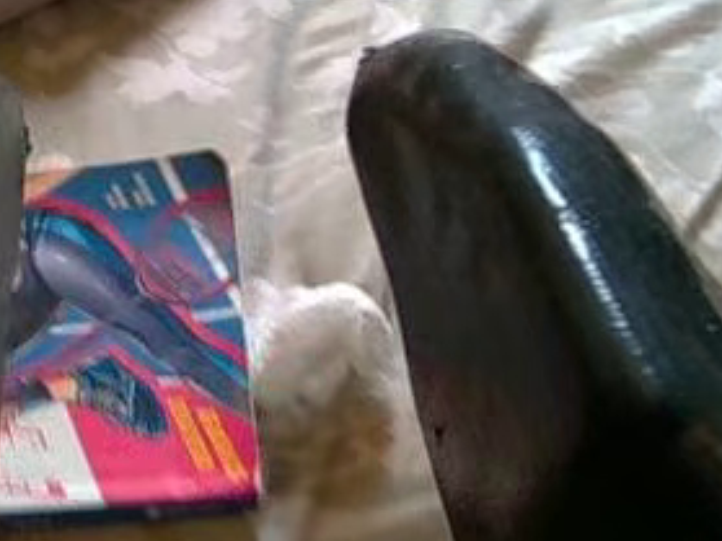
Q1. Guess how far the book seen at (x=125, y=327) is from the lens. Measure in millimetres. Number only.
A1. 377

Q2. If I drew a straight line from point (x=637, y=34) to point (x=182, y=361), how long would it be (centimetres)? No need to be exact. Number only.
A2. 29

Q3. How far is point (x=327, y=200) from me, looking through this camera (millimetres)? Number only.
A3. 443

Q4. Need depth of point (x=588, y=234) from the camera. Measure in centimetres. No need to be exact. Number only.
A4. 7

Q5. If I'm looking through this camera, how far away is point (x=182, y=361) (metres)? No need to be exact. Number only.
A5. 0.37

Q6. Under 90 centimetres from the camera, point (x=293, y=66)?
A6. yes

